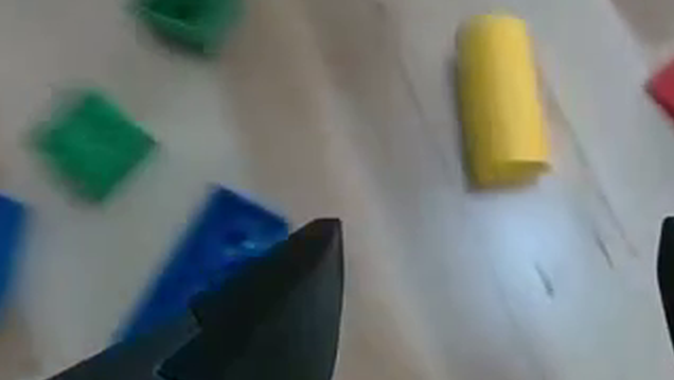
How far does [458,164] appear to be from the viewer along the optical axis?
0.277 m

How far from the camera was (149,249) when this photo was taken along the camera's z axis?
280 mm

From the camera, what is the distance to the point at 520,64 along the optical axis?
25.7cm

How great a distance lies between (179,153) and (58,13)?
0.283ft

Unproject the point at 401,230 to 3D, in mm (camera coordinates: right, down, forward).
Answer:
(26, 16, 272)

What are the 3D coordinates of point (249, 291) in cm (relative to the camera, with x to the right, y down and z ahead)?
(-1.0, 1.2, 8.3)

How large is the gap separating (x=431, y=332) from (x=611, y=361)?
0.225 ft

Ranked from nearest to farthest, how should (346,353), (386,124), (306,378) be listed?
(306,378) → (346,353) → (386,124)

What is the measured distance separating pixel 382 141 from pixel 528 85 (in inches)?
2.51

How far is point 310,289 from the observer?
91 mm

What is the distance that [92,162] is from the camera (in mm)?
269

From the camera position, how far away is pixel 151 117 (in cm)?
29.4

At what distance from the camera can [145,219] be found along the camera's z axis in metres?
0.283

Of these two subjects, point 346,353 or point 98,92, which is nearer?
point 346,353

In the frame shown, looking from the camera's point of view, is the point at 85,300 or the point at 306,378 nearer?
the point at 306,378

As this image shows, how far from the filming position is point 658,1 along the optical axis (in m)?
0.287

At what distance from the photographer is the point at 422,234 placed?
27.1 cm

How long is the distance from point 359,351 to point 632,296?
0.107m

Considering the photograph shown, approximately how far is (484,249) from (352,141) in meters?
0.069

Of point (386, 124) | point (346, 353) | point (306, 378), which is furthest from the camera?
point (386, 124)

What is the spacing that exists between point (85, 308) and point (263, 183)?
79 millimetres

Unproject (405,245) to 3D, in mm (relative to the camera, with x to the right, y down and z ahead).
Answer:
(28, 21, 271)
